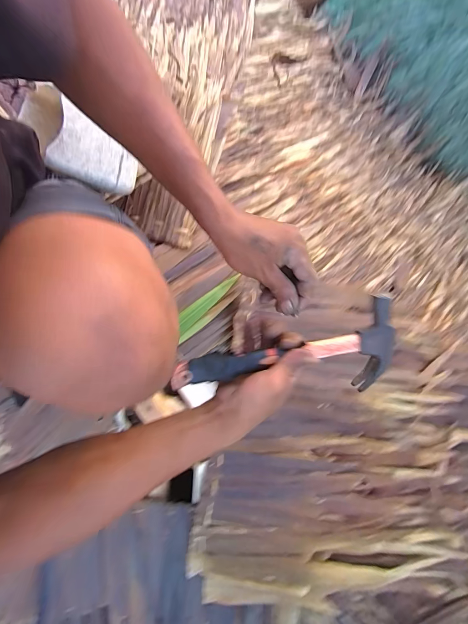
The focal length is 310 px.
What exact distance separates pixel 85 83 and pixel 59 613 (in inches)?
38.99

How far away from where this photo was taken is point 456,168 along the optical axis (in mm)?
1756

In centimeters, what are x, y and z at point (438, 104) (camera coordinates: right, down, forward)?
(115.0, -116.6, 172.8)

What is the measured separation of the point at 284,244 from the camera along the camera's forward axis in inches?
11.77

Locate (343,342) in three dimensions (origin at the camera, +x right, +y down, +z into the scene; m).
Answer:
(0.125, 0.035, 0.352)

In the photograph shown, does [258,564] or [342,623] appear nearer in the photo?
[258,564]

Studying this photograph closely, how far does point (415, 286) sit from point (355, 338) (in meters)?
0.90

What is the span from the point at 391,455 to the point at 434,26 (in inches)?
87.84

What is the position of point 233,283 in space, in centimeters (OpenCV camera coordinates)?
(-0.1, -6.3, 67.5)

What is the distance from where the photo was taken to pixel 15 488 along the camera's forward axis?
274mm

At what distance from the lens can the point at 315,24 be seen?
1882mm

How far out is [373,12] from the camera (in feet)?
5.75

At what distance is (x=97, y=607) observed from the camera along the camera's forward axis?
0.68 meters

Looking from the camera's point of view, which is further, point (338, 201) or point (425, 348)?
point (338, 201)

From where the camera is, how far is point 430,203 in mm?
1506

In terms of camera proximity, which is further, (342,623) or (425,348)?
(342,623)

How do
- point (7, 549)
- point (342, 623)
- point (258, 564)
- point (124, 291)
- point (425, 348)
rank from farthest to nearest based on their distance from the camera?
point (342, 623)
point (425, 348)
point (258, 564)
point (7, 549)
point (124, 291)

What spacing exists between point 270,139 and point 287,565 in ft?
4.16

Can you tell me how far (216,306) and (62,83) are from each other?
454 millimetres

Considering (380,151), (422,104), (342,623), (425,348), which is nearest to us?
(425,348)

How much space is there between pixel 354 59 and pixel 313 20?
0.36 meters

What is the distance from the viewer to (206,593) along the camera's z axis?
0.61 m

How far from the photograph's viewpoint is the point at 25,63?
0.665ft
